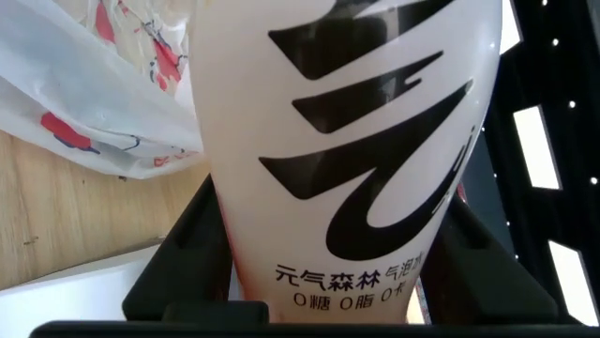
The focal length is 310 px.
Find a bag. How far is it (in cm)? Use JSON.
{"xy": [84, 108], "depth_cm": 14.1}
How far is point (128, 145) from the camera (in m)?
0.17
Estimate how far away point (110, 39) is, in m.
0.21
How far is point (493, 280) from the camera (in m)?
0.07
